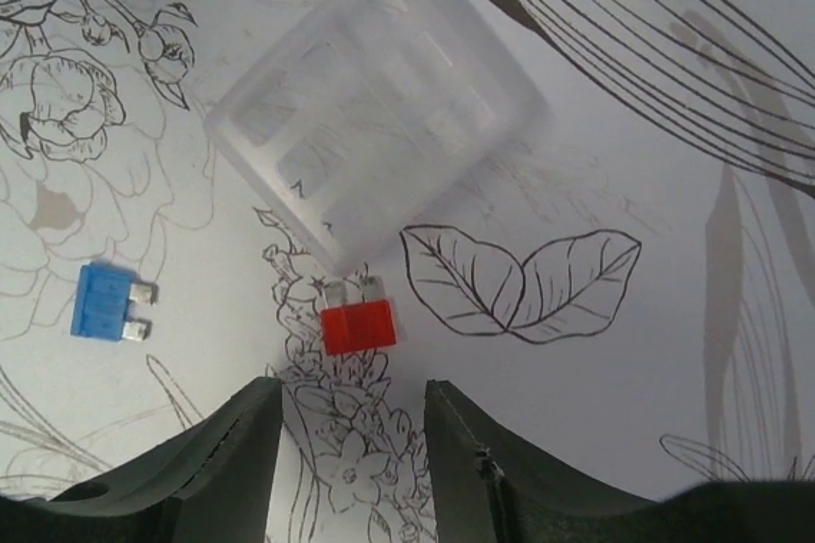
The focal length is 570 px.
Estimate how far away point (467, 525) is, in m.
0.095
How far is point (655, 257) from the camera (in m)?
0.153
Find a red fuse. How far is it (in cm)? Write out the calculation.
Position in the image: (361, 327)
Endpoints: (320, 321), (390, 310)
Span in pixels = sqrt((390 - 320)^2 + (321 - 310)^2) = 71 px
True span ≈ 1.9 cm
Depth = focal length * true span / span in pixels = 570 * 1.9 / 71 = 15.3 cm
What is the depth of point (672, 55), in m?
0.145
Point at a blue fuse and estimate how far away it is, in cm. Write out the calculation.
Position in the image: (106, 291)
Endpoints: (108, 339), (119, 270)
Span in pixels = sqrt((119 - 108)^2 + (339 - 270)^2) = 70 px
True span ≈ 1.9 cm
Depth = focal length * true span / span in pixels = 570 * 1.9 / 70 = 15.5 cm
